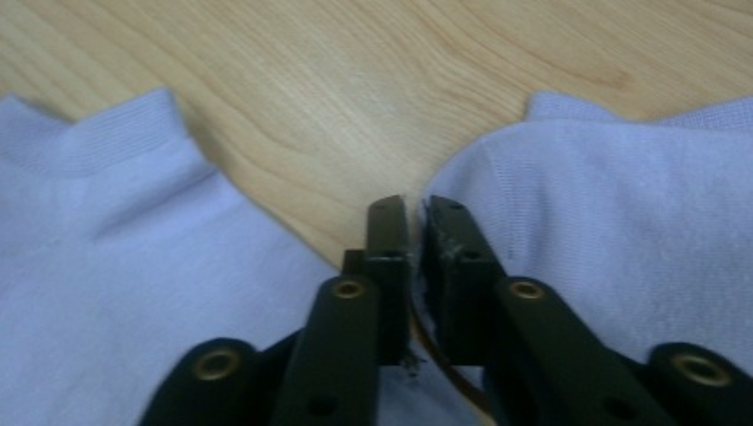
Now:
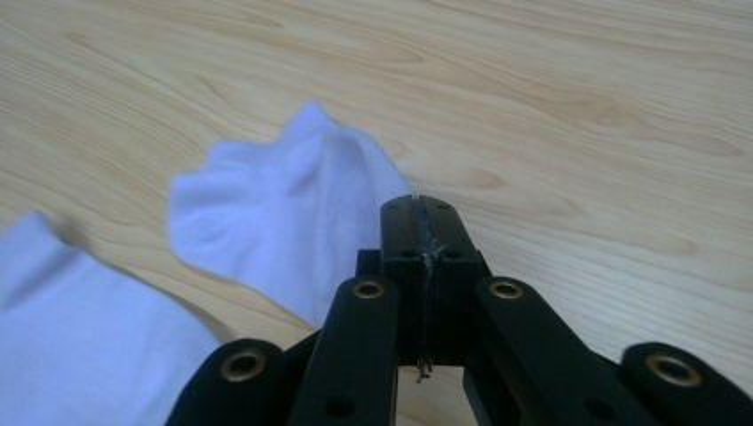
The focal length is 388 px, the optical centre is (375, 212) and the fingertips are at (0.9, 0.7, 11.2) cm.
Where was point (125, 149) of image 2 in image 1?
[291, 24]
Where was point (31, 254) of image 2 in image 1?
[154, 164]
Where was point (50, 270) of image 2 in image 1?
[175, 195]
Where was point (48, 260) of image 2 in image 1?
[178, 179]
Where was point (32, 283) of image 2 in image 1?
[146, 208]
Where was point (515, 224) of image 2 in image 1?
out of view
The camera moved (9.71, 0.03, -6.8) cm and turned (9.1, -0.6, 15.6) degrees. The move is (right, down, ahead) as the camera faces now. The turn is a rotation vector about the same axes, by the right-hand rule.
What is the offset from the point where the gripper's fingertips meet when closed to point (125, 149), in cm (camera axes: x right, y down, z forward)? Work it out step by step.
In image 1: (291, 24)
Lens distortion: small
With the camera's turn undone = (291, 24) rotated by (-9.1, 0.6, -15.6) degrees = (263, 121)
Shift in x = 263 − 125 = 138 px
Pixels from centre = 263 − 375 = -112 px
Depth = (focal length × move right − pixels from centre × move ahead) / shift = (388 × 9.71 − (-112) × (-6.8)) / 138 = (3767.48 − 761.6) / 138 = 3005.88 / 138 = 21.8 cm
Right of the camera ≈ -14.2 cm
Down from the camera ≈ -3.6 cm
Offset = (right, down, depth) − fingertips = (-14.2, -3.6, 21.8) − (0.9, 0.7, 11.2) = (-15.1, -4.3, 10.6) cm
Between the fingers? no
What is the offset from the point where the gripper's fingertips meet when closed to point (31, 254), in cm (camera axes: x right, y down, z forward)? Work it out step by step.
In image 1: (154, 164)
Lens distortion: small
With the camera's turn undone = (154, 164) rotated by (-9.1, 0.6, -15.6) degrees = (162, 286)
Shift in x = 162 − 31 = 131 px
Pixels from centre = 162 − 375 = -213 px
Depth = (focal length × move right − pixels from centre × move ahead) / shift = (388 × 9.71 − (-213) × (-6.8)) / 131 = (3767.48 − 1448.4) / 131 = 2319.08 / 131 = 17.7 cm
Right of the camera ≈ -15.9 cm
Down from the camera ≈ 2.0 cm
Offset = (right, down, depth) − fingertips = (-15.9, 2.0, 17.7) − (0.9, 0.7, 11.2) = (-16.8, 1.3, 6.5) cm
Between the fingers? no
